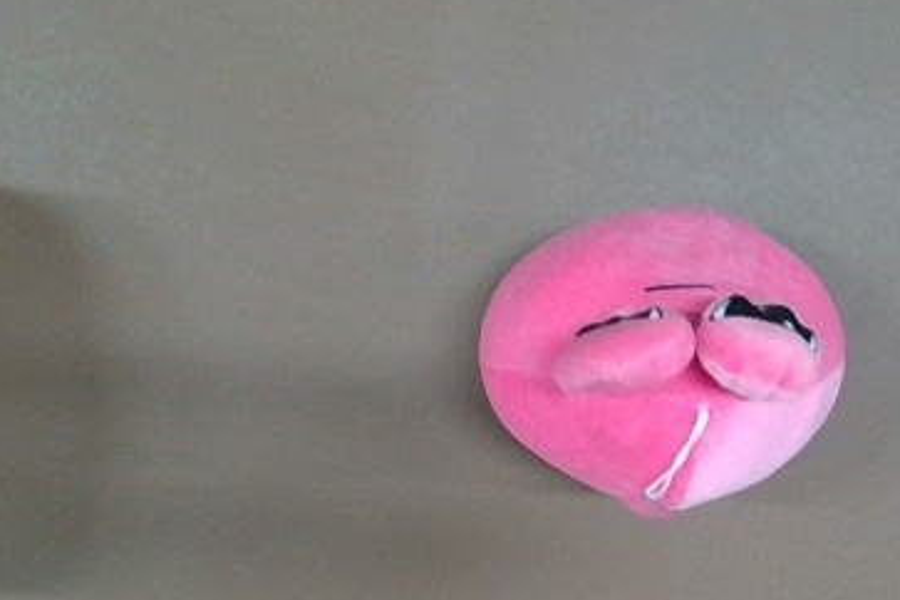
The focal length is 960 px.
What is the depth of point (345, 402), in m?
0.583
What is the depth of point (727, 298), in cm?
42.8
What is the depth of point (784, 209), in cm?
55.3
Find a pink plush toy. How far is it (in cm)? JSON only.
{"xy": [658, 348], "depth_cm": 40.6}
